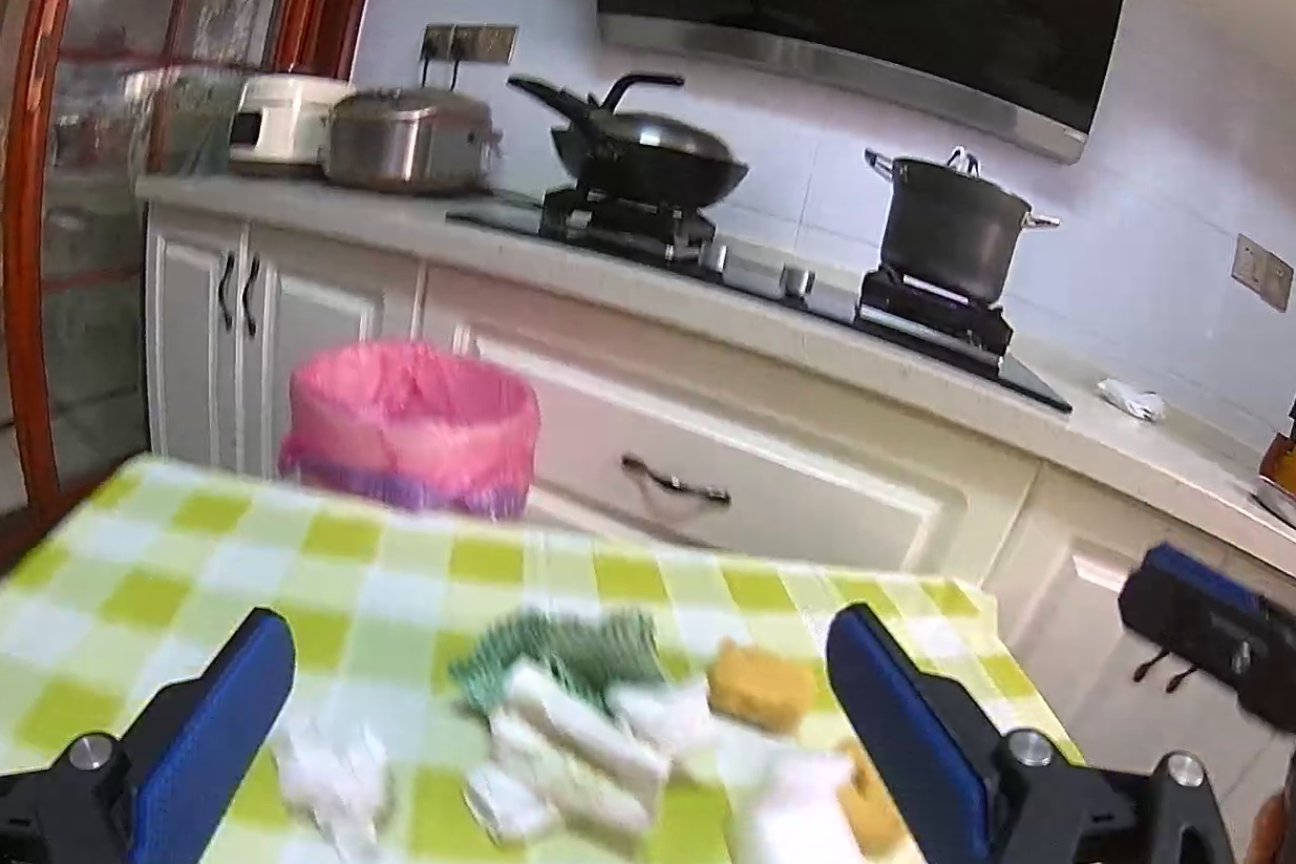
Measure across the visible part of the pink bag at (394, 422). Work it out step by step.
Physical size ≈ 22.2 cm
Edge pixels: (292, 408), (535, 442)
Size in the image = sqrt((535 - 292)^2 + (442 - 408)^2) = 245 px
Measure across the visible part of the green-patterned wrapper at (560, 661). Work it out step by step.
Physical size ≈ 11.1 cm
Edge pixels: (450, 665), (659, 658)
Size in the image = sqrt((659 - 450)^2 + (665 - 658)^2) = 209 px
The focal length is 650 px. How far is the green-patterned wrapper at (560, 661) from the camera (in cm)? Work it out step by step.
Distance from the camera = focal length * physical size / size in the image = 650 * 11.1 / 209 = 34.5 cm
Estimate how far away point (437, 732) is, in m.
0.32
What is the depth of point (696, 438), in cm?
67.8
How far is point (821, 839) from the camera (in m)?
0.25
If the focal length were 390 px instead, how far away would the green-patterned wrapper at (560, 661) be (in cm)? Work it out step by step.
Distance from the camera = focal length * physical size / size in the image = 390 * 11.1 / 209 = 20.7 cm
